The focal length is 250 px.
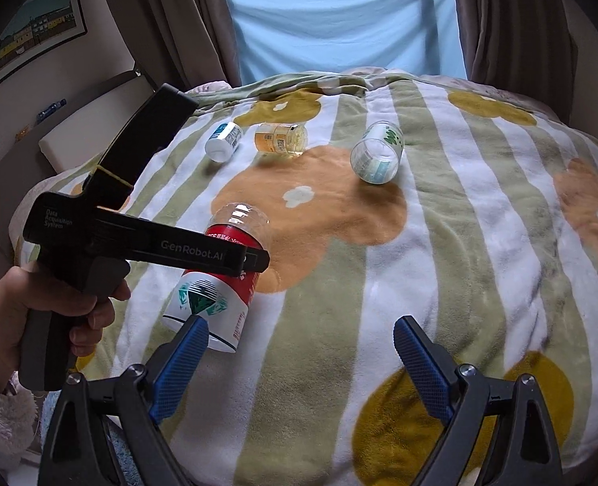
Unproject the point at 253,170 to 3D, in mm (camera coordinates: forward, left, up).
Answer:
(413, 79, 127)

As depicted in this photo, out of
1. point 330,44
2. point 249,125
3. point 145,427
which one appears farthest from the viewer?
point 330,44

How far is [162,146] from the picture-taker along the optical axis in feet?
0.332

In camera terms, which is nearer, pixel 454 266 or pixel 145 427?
pixel 145 427

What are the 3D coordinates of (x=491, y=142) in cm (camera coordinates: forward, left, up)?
(32.2, -35.6, 19.0)

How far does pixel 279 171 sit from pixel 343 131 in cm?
17.4

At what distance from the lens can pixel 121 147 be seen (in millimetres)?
84

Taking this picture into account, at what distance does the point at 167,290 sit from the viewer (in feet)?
0.861

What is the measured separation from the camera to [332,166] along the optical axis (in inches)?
14.56

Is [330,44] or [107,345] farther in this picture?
[330,44]

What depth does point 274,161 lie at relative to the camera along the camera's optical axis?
1.388 ft

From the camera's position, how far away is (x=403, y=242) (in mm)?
237

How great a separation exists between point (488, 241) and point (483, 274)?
51 millimetres

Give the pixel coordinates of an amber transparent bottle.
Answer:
(281, 139)

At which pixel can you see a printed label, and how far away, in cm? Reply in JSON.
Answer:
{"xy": [393, 136], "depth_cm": 28.4}

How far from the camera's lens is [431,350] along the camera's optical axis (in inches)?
3.19

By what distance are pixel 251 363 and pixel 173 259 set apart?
0.413ft

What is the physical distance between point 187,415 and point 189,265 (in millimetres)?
157

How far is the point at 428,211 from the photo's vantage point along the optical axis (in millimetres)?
256
